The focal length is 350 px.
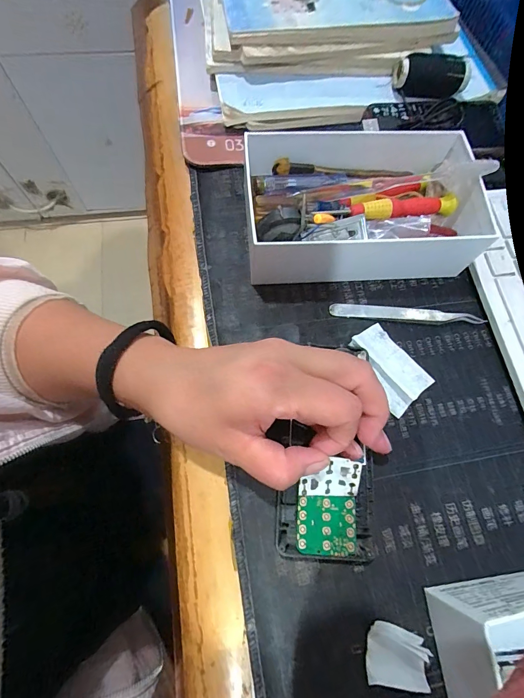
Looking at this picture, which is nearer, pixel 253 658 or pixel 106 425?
pixel 253 658

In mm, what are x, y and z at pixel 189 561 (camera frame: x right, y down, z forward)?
(-44, 131, 215)

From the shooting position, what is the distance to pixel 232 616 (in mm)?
204

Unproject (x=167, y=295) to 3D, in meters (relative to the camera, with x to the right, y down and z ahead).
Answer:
(-0.074, -0.042, 0.273)

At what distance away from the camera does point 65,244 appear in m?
1.22

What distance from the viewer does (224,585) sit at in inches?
8.26

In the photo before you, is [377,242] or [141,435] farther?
[141,435]

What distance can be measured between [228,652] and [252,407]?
0.15 meters

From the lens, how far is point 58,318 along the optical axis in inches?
9.40

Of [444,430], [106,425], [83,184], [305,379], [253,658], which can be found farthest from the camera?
[83,184]

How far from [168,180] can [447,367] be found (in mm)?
275

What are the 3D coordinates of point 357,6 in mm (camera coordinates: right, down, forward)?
(84, -299, 305)

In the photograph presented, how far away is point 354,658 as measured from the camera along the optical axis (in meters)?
0.20

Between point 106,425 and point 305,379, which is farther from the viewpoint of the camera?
point 106,425

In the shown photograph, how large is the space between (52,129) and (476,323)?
1.08m

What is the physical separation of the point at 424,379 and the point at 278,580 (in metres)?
0.16

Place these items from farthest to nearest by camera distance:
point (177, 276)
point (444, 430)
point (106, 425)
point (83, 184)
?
point (83, 184)
point (106, 425)
point (177, 276)
point (444, 430)

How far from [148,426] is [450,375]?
329 millimetres

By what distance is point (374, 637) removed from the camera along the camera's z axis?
0.20 m

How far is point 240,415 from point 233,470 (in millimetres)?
70

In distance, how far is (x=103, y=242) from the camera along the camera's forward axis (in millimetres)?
1243

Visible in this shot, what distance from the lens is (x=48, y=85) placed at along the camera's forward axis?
796mm

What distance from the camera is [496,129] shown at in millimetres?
310
